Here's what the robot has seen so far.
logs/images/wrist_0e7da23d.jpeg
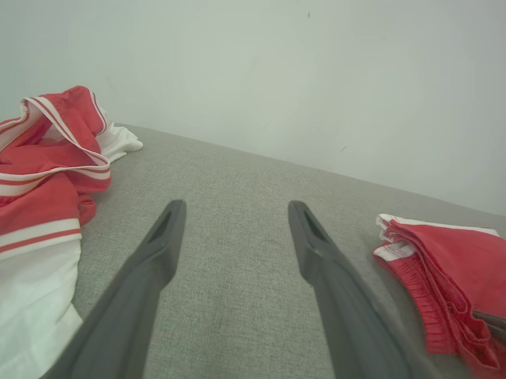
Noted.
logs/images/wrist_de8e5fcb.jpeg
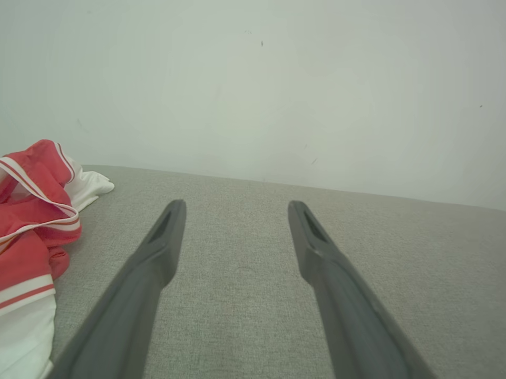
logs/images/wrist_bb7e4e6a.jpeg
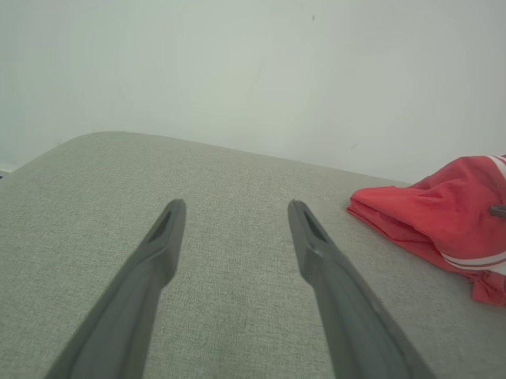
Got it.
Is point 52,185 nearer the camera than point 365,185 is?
Yes.

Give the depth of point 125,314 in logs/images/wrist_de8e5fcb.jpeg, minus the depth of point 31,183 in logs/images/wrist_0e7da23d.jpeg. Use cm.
-11.4 cm.

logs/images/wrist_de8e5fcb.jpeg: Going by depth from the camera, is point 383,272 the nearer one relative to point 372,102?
Yes.

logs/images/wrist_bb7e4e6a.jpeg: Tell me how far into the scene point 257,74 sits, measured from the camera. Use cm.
57.5 cm.

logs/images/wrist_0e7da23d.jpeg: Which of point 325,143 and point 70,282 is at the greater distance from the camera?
Point 325,143.

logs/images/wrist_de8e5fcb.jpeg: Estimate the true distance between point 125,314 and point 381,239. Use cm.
36.7 cm.

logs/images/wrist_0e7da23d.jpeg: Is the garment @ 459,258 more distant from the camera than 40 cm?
No.

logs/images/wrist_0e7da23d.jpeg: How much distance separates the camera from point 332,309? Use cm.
7.3 cm.

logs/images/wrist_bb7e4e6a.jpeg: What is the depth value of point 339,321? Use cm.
6.4 cm.

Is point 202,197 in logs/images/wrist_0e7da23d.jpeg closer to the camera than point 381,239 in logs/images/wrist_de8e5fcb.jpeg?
Yes.

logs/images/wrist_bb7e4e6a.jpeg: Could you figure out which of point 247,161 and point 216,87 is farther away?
Point 216,87.

